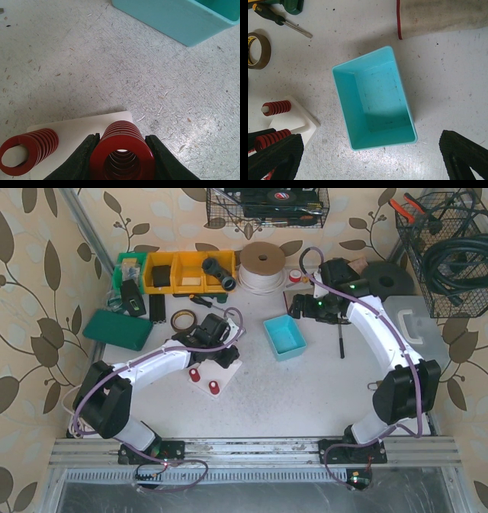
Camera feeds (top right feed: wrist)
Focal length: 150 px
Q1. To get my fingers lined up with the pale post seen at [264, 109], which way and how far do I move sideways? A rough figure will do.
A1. left by 23cm

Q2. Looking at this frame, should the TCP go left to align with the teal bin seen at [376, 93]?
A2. nope

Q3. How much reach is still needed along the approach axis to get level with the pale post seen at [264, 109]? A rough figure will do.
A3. 18cm

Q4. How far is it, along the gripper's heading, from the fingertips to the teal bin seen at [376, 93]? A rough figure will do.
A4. 19cm

